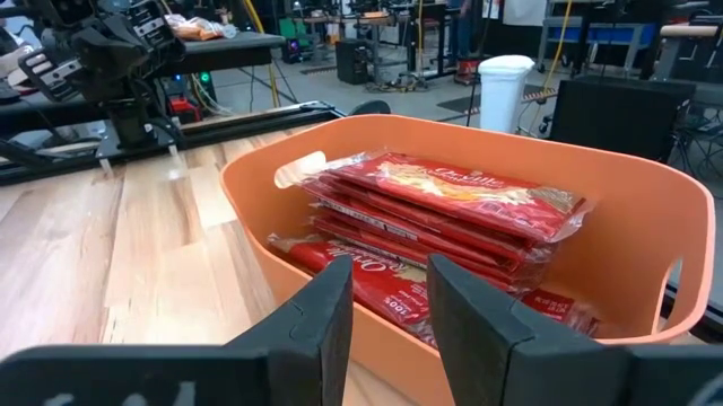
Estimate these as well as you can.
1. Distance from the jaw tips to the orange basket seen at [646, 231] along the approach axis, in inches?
approx. 4.2 in
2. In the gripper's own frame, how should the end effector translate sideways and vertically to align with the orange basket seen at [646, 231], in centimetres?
16.5 cm to the right, 3.8 cm down
